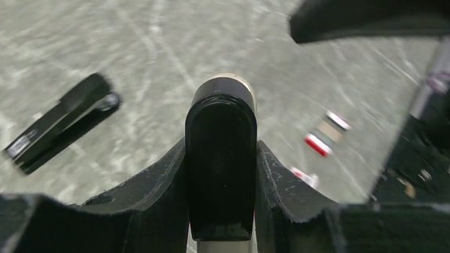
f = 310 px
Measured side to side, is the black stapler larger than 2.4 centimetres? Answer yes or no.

Yes.

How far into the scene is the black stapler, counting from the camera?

38.7 centimetres.

